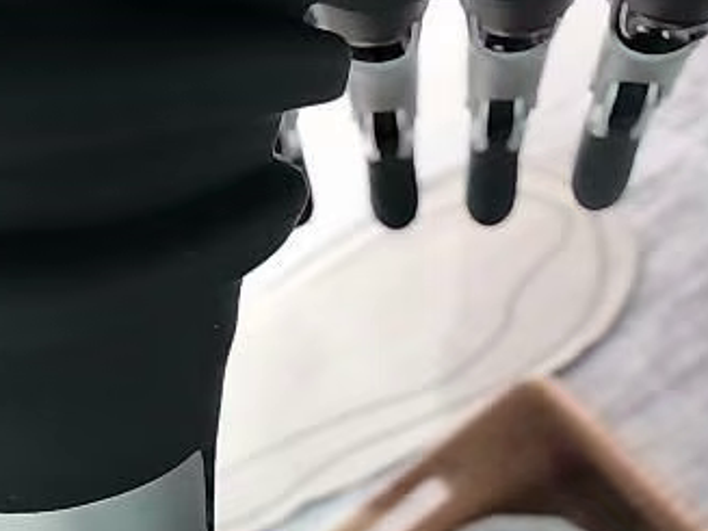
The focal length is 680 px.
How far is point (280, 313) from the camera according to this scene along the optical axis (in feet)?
3.278

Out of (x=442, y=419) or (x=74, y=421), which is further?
(x=442, y=419)

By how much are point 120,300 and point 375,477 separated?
0.689 metres

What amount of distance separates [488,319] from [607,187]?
623 mm

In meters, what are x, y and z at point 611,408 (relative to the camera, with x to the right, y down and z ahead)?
(0.253, 0.138, 0.640)

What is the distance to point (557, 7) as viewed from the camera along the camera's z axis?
0.134m

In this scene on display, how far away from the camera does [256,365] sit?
3.087 feet

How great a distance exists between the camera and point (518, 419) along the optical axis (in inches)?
16.39

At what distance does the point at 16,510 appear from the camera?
0.057 m

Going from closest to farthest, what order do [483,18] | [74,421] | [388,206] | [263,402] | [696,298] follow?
[74,421]
[483,18]
[388,206]
[696,298]
[263,402]

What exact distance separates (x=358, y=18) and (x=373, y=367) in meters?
0.722

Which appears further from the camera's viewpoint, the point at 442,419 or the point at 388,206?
the point at 442,419

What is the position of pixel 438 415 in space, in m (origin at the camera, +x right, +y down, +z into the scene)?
(0.094, 0.162, 0.724)

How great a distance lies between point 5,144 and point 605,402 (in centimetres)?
67.6

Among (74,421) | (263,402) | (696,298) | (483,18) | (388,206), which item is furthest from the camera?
(263,402)

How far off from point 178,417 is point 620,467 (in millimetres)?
381

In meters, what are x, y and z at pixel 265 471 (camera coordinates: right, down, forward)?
(-0.104, 0.242, 0.784)

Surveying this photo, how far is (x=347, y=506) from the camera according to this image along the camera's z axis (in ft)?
2.269

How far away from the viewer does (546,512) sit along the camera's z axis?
1.471 feet

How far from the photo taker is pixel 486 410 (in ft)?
1.330

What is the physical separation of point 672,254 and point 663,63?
654 millimetres

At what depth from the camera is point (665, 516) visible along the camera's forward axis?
1.247 ft

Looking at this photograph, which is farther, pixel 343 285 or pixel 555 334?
pixel 343 285
